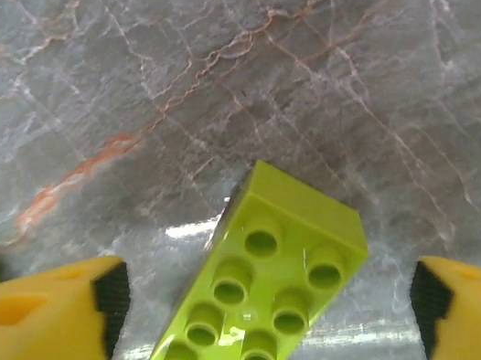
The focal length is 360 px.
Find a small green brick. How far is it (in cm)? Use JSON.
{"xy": [288, 245], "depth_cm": 8.1}
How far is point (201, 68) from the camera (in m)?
0.090
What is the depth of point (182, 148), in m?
0.097
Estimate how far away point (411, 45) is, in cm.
8.3
